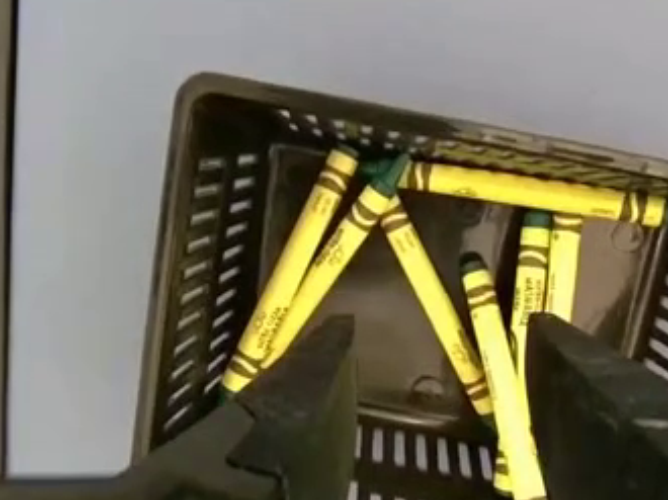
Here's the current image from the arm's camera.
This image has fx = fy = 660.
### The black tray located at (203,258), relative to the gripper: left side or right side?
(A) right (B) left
(B)

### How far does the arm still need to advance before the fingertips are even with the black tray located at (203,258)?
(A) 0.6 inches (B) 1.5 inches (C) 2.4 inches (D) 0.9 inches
(C)

